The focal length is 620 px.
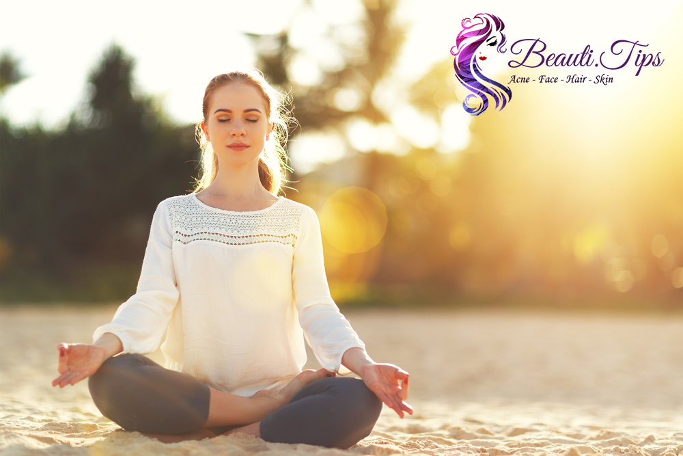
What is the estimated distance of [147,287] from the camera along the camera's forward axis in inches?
101

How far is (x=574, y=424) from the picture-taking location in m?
3.91

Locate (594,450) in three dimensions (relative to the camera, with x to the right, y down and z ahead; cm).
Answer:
(118, 104, 291)

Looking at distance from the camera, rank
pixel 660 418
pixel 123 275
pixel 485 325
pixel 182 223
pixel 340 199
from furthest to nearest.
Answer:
pixel 340 199 > pixel 123 275 > pixel 485 325 > pixel 660 418 > pixel 182 223

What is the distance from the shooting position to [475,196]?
58.1 feet

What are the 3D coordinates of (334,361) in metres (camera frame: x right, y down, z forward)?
(-0.03, 0.54, 2.55)

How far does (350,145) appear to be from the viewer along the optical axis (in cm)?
1964

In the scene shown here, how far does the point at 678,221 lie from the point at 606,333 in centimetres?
786

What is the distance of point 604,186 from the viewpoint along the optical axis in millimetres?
16328

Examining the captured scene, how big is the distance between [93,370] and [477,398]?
3853 mm

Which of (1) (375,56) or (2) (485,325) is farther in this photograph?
(1) (375,56)

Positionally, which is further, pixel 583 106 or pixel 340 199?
pixel 340 199

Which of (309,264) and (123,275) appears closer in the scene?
(309,264)

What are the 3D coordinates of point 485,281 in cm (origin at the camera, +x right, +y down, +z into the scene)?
(429, 158, 1853)

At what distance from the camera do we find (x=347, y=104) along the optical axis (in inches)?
746

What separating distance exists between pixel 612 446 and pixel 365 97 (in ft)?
55.2

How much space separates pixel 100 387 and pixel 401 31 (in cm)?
1773

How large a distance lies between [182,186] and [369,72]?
22.0 feet

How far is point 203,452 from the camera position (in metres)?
2.29

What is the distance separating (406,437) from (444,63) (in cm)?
1637

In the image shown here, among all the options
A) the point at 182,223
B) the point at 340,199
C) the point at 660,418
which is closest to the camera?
the point at 182,223

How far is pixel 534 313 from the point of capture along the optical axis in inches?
531

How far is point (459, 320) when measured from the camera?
467 inches
